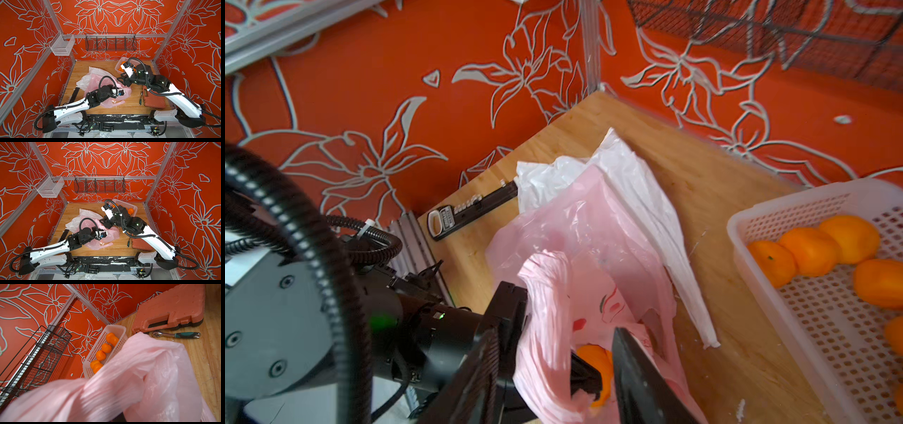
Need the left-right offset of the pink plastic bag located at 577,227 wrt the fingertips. right: 4.1 cm
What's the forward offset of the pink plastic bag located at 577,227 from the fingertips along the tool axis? 37.7 cm
